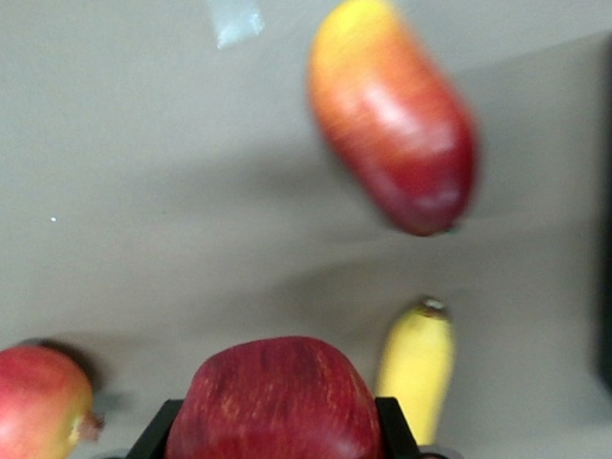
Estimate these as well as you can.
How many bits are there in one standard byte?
Eight bits
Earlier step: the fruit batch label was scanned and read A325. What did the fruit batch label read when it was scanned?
The fruit batch label read A325.
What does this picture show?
It shows several pieces of fruit on a plain grey surface, with one of them at the robot's gripper.
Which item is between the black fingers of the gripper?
The dark red apple is between the gripper's fingers.
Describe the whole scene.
A gripper with black fingers is at a dark red apple at the bottom of the view. Around it on a grey surface are a red and yellow mango, a yellow banana and a reddish fruit that looks like a pomegranate. The image is somewhat blurry, and a strip of shiny tape is visible near the top.
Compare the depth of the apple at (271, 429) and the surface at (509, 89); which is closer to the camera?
The apple at (271, 429).
